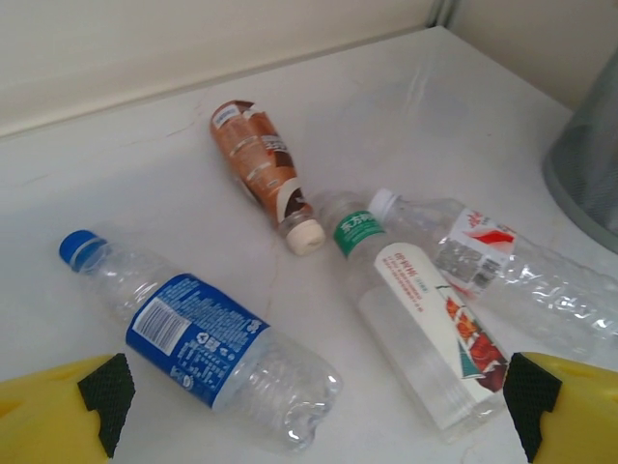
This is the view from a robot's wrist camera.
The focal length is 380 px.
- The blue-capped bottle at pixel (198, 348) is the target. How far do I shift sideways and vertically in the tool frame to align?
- left: 7.2cm, then down: 9.6cm
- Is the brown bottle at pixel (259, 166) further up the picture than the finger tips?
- yes
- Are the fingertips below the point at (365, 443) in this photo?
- no
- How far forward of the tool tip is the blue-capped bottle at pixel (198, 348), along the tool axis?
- 11.1cm
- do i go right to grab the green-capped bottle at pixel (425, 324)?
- yes
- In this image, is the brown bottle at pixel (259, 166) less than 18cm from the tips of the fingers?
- no
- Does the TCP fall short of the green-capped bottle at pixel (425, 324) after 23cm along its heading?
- no
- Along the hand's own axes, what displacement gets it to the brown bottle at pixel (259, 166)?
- left: 4.9cm, then down: 2.3cm, then forward: 26.3cm
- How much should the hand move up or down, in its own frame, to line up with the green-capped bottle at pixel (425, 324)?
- down: 8.9cm
